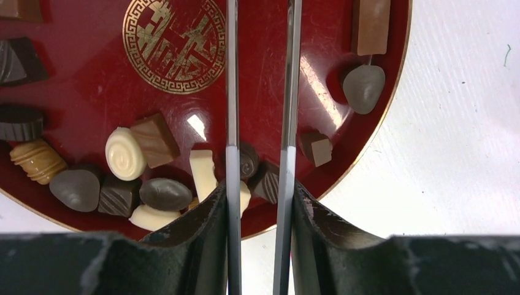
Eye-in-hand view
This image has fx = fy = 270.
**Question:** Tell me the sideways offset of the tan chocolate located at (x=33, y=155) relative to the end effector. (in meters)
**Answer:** 0.154 m to the left

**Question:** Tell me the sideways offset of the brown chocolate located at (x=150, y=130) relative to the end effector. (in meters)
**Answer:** 0.075 m to the left

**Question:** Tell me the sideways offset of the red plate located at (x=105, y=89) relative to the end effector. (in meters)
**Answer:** 0.107 m to the left

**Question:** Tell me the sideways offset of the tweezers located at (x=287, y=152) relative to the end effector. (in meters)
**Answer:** 0.012 m to the right

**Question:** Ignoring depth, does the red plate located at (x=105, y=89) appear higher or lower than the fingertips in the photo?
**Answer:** higher

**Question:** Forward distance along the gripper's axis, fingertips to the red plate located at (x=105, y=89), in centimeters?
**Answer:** 6.8 cm

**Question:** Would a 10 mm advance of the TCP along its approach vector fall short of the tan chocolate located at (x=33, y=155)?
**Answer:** yes

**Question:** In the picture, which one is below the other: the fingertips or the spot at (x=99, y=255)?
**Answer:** the spot at (x=99, y=255)

